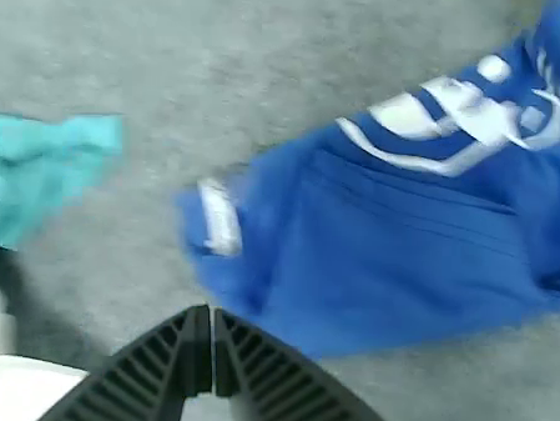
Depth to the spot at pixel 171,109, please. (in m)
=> Maybe 0.326 metres.
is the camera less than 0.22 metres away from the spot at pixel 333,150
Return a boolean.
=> false
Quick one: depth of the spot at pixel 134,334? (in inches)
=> 12.0 inches from the camera.
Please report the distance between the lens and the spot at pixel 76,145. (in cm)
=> Depth: 31.7 centimetres.
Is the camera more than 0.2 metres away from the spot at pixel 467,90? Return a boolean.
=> true
